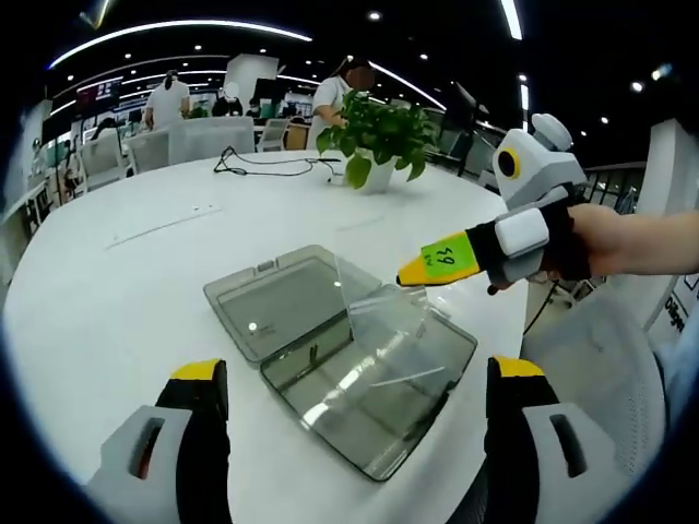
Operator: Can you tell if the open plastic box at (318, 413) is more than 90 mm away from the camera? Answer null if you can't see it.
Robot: yes
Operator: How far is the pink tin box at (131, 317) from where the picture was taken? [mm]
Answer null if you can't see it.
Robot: null
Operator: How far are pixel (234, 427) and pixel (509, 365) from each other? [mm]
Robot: 191
